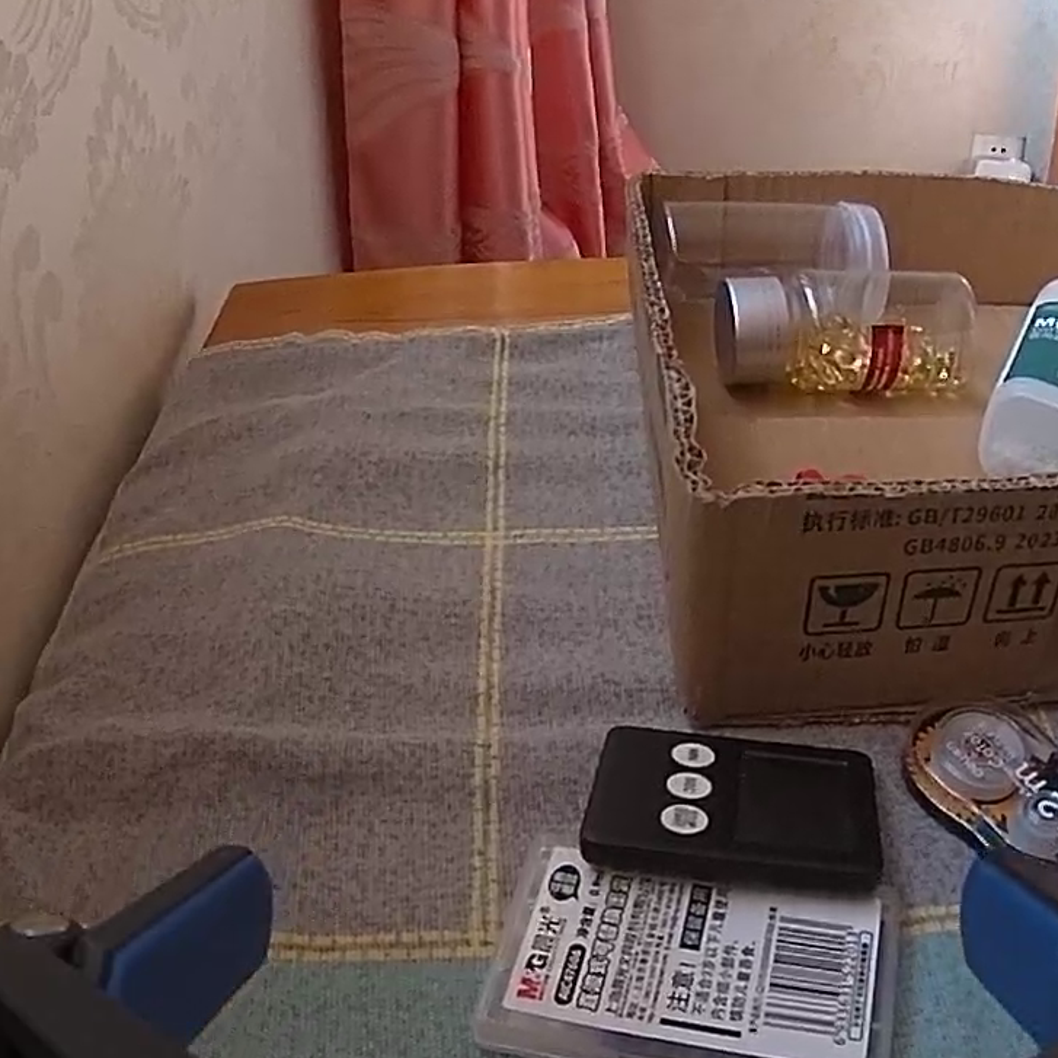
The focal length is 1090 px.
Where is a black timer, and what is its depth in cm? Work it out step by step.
Position in the image: (681, 804)
Edge pixels: (591, 794), (878, 826)
Apparent size = sqrt((878 - 591)**2 + (826 - 794)**2) = 289 px
True size ~ 6.8 cm
Distance from the camera = focal length * true size / apparent size = 1090 * 6.8 / 289 = 25.6 cm
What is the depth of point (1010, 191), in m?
0.44
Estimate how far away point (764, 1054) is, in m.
0.21
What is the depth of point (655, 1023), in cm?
21.4
